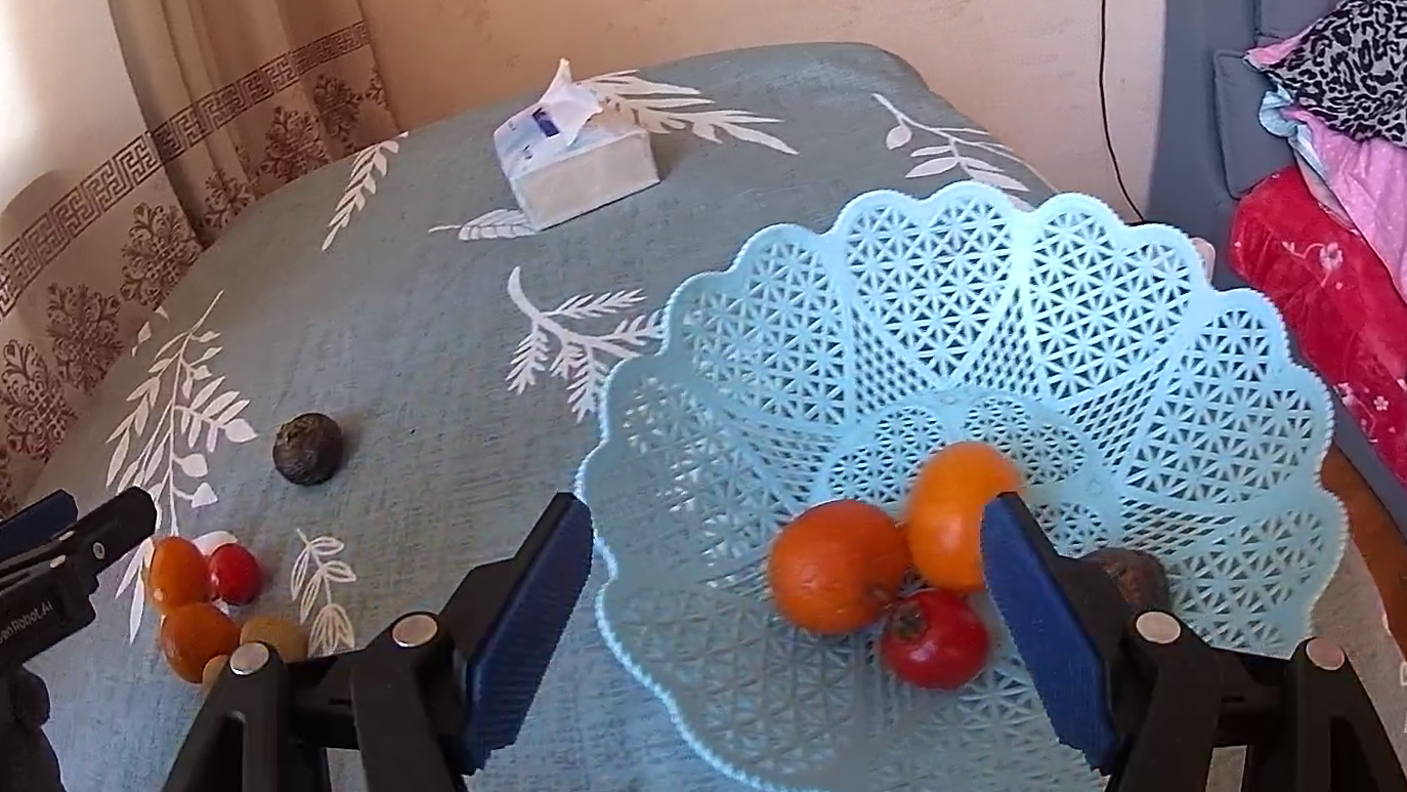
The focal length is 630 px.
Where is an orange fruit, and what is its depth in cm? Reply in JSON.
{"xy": [841, 563], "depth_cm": 15.2}
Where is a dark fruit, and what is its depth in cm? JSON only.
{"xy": [306, 452], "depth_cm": 23.3}
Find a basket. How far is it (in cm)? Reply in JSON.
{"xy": [1074, 340], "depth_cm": 21.7}
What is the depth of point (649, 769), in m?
0.14
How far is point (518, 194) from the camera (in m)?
0.36
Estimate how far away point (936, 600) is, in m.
0.15
